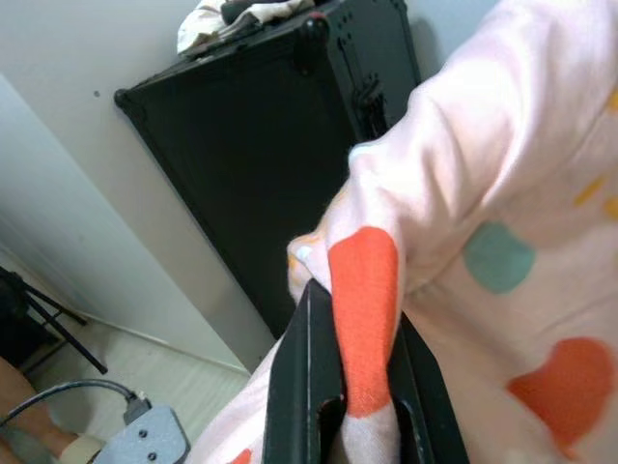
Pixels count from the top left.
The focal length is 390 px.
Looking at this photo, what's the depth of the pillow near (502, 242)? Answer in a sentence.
The z-distance from the camera to the pillow near (502, 242) is 12.5cm.
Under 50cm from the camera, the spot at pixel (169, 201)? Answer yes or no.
no
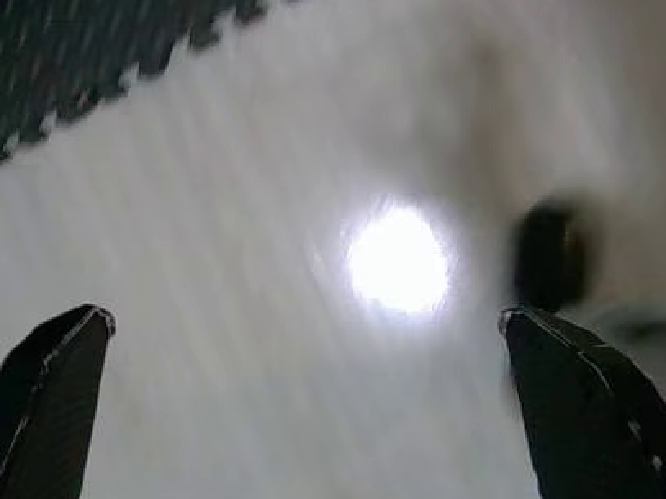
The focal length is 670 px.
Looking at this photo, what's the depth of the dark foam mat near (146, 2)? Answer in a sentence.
The z-distance from the camera to the dark foam mat near (146, 2) is 66.6cm.
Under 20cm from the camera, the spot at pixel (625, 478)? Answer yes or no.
yes
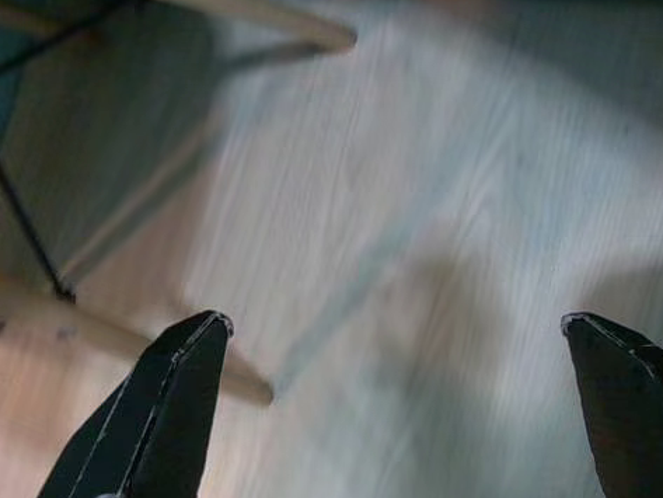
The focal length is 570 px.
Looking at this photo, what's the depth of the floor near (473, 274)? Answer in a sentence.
The z-distance from the camera to the floor near (473, 274) is 46.9cm.
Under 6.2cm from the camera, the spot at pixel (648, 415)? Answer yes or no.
no
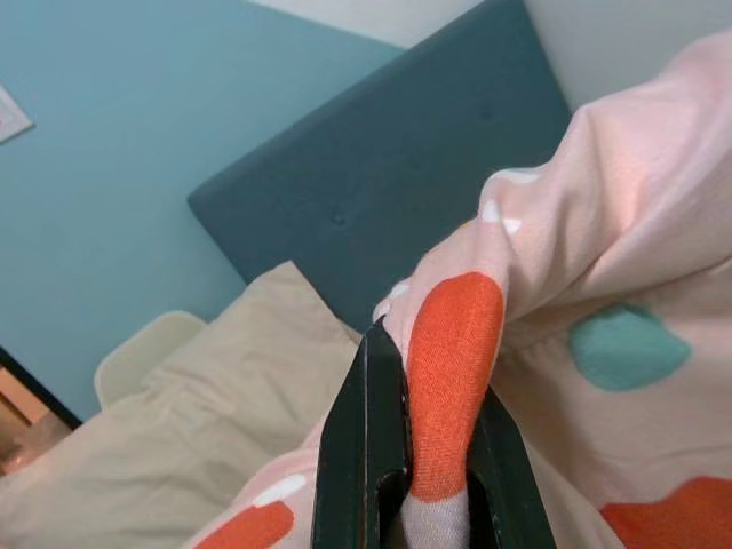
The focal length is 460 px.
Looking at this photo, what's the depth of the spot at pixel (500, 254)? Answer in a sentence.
The z-distance from the camera to the spot at pixel (500, 254) is 8.8cm.
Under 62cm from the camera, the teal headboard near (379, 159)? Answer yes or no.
no
